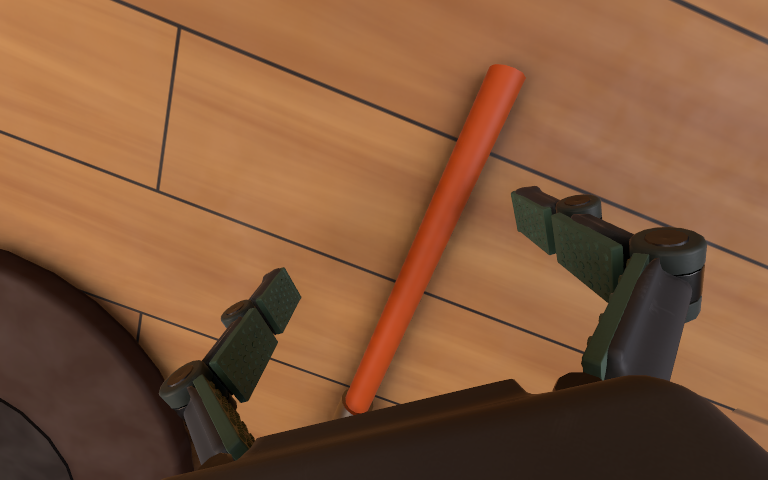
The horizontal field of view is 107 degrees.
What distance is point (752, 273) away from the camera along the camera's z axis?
200 mm

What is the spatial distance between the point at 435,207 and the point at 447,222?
0.040ft

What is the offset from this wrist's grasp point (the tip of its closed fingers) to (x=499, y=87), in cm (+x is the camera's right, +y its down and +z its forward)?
(5.6, -9.0, -1.3)

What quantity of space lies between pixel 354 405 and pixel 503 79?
248mm

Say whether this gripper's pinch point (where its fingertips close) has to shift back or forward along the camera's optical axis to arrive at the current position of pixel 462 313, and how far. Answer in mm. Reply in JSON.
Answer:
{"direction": "forward", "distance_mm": 53}

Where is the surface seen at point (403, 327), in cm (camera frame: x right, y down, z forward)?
(1.4, 6.3, 20.5)

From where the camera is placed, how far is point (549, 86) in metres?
0.174

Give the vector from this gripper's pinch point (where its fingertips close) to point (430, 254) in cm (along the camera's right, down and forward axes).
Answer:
(2.3, 0.4, 1.6)

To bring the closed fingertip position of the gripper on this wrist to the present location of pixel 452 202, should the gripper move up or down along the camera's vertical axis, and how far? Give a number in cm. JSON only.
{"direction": "up", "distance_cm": 2.9}

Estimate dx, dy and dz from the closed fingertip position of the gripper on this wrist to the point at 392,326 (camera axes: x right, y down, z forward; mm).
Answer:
(-2, 57, 33)

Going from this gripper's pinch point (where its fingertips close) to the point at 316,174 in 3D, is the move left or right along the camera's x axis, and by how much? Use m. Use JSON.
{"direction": "left", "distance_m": 0.055}

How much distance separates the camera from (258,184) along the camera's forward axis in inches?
8.00

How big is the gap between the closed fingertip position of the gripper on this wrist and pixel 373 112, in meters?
0.091

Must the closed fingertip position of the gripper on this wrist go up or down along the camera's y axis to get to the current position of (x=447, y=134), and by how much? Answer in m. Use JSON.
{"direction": "up", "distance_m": 0.074}

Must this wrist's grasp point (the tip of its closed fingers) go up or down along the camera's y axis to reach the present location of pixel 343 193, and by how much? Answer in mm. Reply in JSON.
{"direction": "up", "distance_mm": 38}

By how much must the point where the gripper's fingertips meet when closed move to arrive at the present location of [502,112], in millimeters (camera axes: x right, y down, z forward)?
(60, -78, -9)

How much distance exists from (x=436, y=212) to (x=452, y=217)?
0.011 m

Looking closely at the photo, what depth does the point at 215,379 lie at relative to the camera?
0.112 meters

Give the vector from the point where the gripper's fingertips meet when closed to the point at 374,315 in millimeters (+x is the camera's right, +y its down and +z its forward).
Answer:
(-15, 55, 58)

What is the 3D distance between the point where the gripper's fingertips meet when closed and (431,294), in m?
0.068
